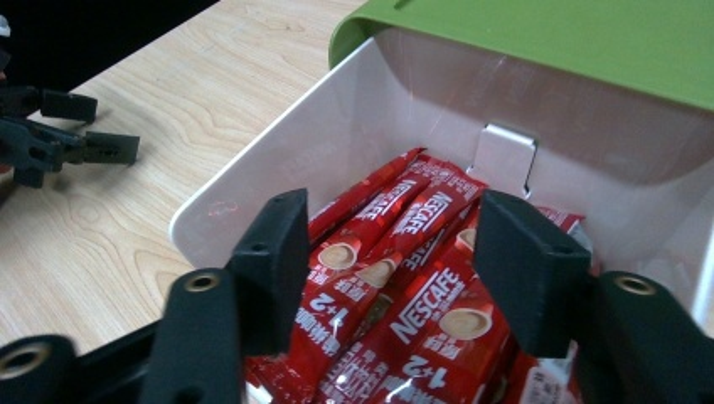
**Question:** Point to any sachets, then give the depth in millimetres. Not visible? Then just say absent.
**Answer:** (421,310), 129 millimeters

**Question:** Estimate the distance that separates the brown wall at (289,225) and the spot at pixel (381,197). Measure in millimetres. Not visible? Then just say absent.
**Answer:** absent

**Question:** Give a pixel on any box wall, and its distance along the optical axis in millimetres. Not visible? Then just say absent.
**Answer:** (337,127), 166 millimeters

